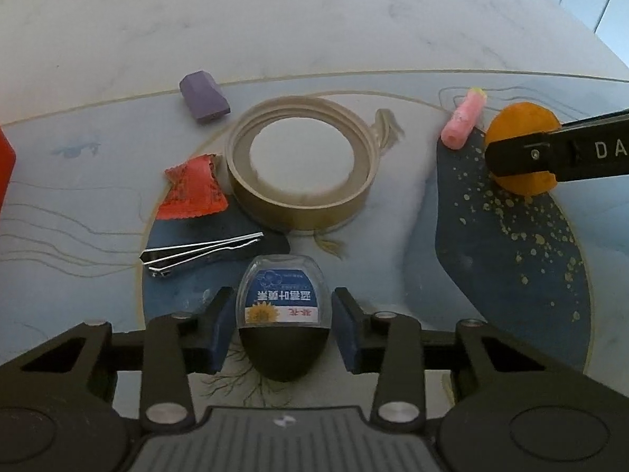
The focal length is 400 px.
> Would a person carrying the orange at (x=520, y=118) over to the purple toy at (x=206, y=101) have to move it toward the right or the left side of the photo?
Left.
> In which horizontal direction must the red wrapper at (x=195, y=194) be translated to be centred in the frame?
Right.
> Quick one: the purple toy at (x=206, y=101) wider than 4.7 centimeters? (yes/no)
No.
